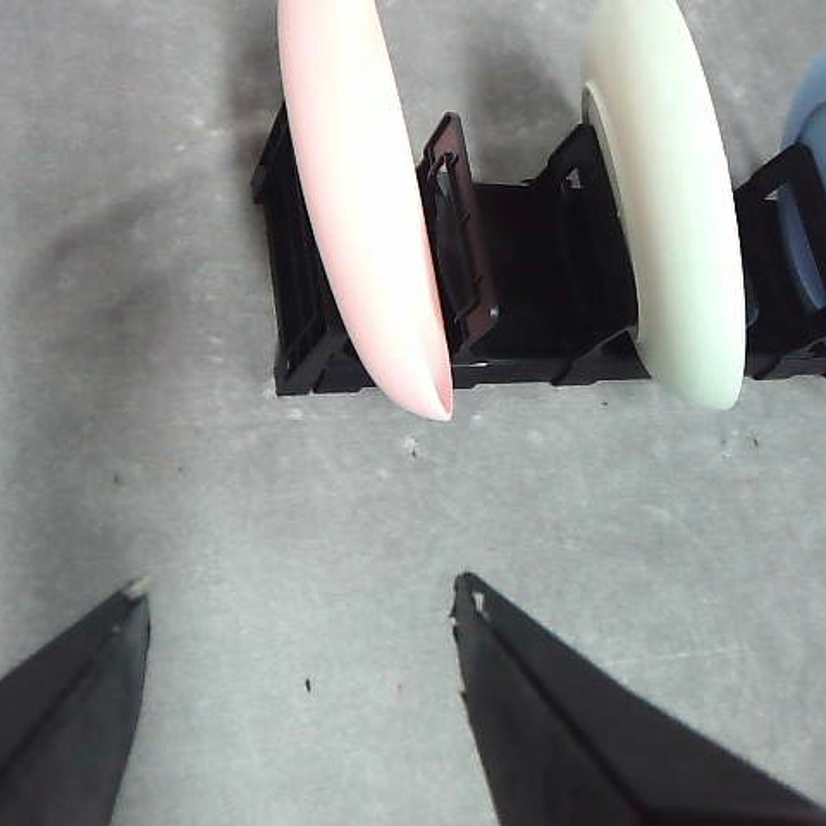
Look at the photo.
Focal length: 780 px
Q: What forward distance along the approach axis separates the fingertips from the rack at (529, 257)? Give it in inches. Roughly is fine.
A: about 13 in
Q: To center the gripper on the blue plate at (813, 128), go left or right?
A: right
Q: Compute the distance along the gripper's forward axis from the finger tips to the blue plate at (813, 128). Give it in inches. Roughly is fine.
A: about 13 in
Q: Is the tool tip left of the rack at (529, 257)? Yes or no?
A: yes
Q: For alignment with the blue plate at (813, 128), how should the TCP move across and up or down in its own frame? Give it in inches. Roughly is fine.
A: right by 11 in / up by 3 in
